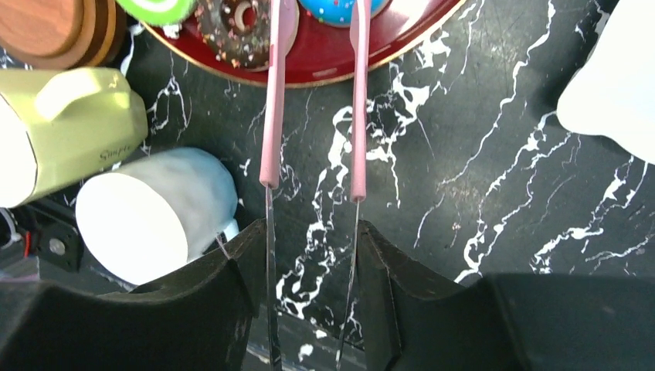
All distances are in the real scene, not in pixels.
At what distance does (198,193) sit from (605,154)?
0.287 meters

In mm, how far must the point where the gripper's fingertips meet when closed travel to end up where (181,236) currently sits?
115

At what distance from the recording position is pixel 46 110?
193 millimetres

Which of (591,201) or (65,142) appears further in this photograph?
(591,201)

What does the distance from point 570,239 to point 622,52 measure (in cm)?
13.2

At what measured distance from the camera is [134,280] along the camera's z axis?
247 millimetres

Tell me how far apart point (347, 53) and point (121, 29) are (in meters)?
0.177

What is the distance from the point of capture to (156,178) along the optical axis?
224 mm

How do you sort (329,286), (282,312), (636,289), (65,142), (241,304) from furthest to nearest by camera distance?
(282,312) → (329,286) → (65,142) → (241,304) → (636,289)

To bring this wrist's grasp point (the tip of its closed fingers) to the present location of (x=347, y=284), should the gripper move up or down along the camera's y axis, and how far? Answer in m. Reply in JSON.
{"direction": "down", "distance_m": 0.072}

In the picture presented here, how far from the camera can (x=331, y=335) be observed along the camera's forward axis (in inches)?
13.57

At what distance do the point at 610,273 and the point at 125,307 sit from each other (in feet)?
1.082

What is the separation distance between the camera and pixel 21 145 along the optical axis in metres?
0.191

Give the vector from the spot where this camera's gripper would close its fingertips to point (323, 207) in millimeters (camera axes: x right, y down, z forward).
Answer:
(4, -2, 141)

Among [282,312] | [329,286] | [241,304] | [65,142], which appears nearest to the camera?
[241,304]

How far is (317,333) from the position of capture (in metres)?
0.348

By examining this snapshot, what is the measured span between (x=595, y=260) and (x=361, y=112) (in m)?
0.239

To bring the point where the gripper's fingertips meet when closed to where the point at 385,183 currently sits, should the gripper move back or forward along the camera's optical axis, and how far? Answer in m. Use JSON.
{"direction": "forward", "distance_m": 0.121}

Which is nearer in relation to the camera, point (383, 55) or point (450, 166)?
point (383, 55)

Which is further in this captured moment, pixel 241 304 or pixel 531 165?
pixel 531 165

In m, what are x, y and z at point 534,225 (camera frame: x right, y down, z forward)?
(0.159, 0.028, 0.256)

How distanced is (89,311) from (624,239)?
0.324 m

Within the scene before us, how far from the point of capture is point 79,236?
37.0 cm

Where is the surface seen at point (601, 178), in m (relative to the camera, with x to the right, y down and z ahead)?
(0.193, -0.008, 0.234)

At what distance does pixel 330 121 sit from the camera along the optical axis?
10.32 inches

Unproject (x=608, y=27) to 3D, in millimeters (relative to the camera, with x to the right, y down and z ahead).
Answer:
(162, -93, 191)

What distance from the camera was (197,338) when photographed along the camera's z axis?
6.3cm
